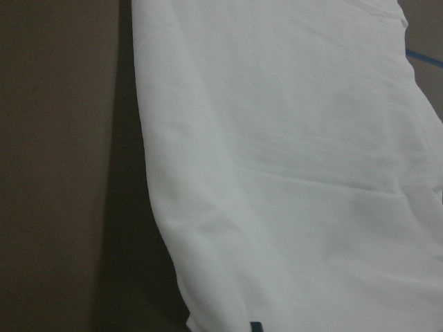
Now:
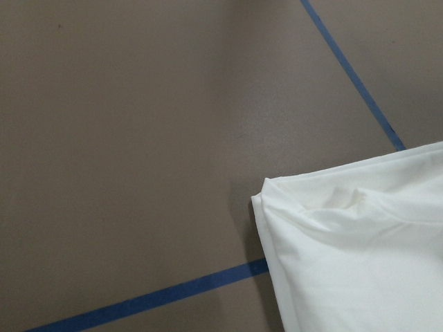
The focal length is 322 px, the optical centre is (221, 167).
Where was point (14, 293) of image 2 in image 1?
out of view
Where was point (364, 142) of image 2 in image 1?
out of view
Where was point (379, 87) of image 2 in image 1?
out of view
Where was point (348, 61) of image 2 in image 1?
out of view
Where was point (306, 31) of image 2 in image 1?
out of view
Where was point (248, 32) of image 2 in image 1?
out of view
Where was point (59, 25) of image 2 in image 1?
out of view
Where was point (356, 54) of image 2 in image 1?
out of view
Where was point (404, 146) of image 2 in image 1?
out of view
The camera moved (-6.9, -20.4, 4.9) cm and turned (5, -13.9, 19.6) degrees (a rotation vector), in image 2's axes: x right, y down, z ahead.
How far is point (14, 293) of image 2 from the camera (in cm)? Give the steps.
Same point in image 1: out of view, so can't triangulate
Depth ≈ 21.5 cm
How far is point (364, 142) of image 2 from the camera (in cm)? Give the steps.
Same point in image 1: out of view, so can't triangulate
Depth ≈ 29.5 cm
